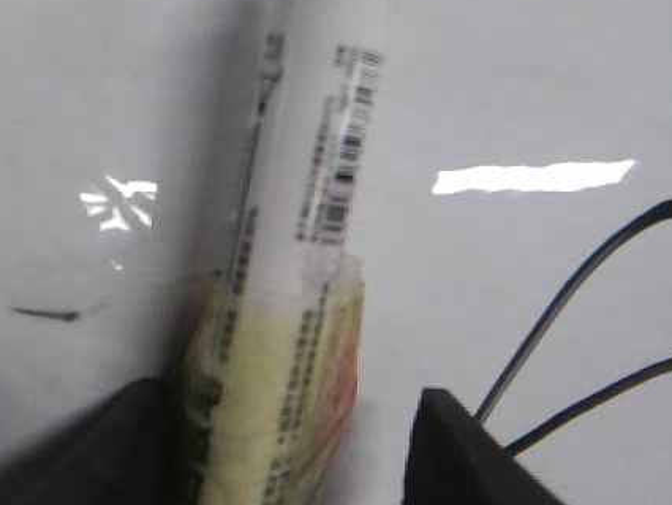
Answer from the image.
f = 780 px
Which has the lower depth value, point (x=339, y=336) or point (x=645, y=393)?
Closer: point (x=339, y=336)

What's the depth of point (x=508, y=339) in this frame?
14.6 cm or so.

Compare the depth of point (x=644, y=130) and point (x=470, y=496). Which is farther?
That would be point (x=644, y=130).

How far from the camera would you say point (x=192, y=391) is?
Looks like 10.2 cm.

